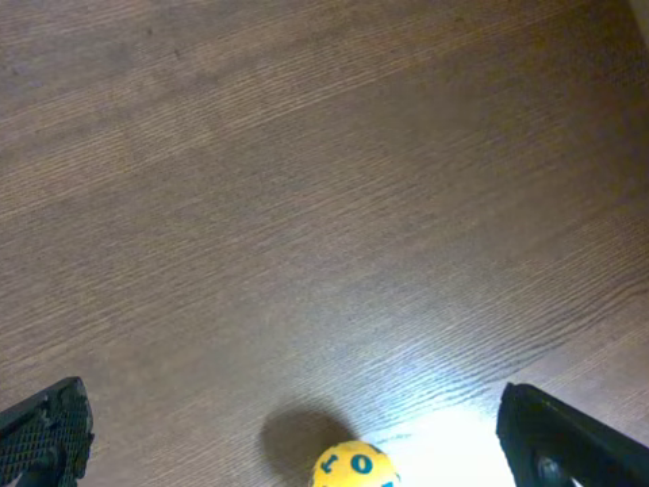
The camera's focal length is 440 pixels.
What depth does the camera see the yellow ball at pixel (353, 464) at?
approx. 287 millimetres

Please tell me the depth of the surface at (112, 66) as seen from the camera.
approx. 307 millimetres

The surface at (149, 403) is less than 200 millimetres from camera, true?
nope

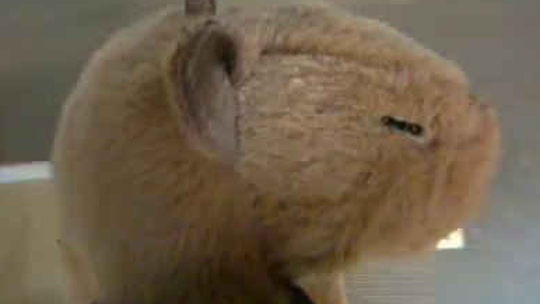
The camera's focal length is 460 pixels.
What depth does the camera see the surface at (48, 146) at?
approx. 408 millimetres

Please tell me the depth of the brown plush animal at pixel (281, 178) as seen from the camera.
approx. 73 millimetres

The surface at (109, 67) is less than 100 millimetres from camera, true?
yep

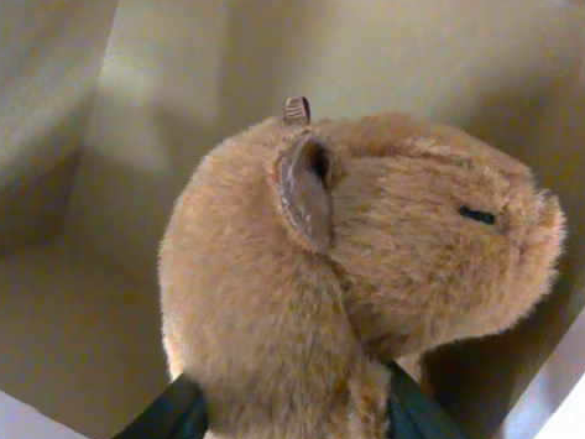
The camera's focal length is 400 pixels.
What depth does the camera see the brown plush animal at pixel (364, 282) at?
approx. 77 millimetres

Please tell me the depth of the surface at (145, 97) as seen from the camera.
approx. 188 millimetres

The surface at (254, 21) is less than 80 millimetres from camera, true?
nope

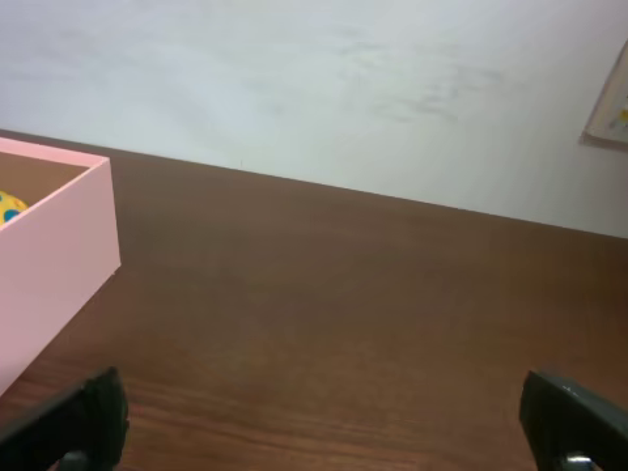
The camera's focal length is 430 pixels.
What depth does the camera see the container at pixel (20, 301) at?
approx. 266 millimetres

Please tell me the depth of the surface at (567, 104) as seen from the camera.
approx. 542 millimetres

The surface at (348, 411) is less than 460 millimetres from camera, true?
yep

